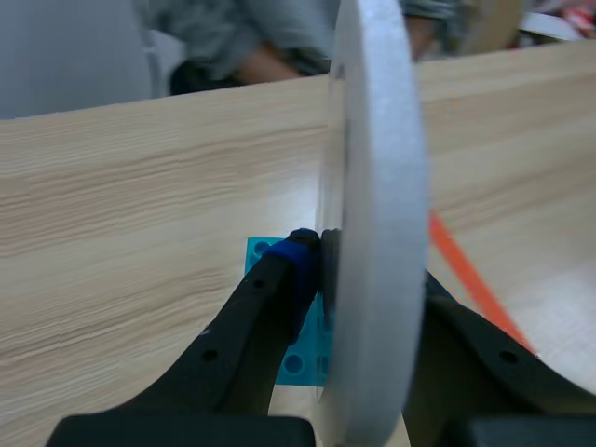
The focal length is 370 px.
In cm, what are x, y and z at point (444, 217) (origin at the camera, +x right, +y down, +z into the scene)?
(12.9, -1.2, 32.8)

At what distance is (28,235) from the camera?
0.270 metres

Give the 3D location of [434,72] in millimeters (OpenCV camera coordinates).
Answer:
(163, -195, 447)

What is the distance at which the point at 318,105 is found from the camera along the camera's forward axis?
0.389 m

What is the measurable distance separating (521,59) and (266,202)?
0.423m

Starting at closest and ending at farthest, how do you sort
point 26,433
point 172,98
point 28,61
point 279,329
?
1. point 279,329
2. point 26,433
3. point 172,98
4. point 28,61

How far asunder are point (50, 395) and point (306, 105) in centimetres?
32.6

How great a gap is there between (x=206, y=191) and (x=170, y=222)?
1.61 inches

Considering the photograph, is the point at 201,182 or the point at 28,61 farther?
the point at 28,61

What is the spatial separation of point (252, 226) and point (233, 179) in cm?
5.3

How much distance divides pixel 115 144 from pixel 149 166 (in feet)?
0.134

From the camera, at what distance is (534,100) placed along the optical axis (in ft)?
1.446

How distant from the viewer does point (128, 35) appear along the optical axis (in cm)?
66.0

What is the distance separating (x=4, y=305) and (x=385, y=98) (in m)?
0.285

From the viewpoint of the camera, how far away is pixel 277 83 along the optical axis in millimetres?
402

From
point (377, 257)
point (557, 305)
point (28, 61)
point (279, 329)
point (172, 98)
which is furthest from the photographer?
point (28, 61)

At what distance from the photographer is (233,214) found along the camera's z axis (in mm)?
303

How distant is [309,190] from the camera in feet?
1.069

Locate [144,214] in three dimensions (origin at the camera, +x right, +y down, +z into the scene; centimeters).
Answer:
(-12.6, -1.3, 29.3)

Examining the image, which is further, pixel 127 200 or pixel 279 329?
pixel 127 200

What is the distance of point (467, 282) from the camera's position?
0.295 m

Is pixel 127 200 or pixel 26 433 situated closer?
pixel 26 433

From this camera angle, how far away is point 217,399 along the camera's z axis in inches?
2.85
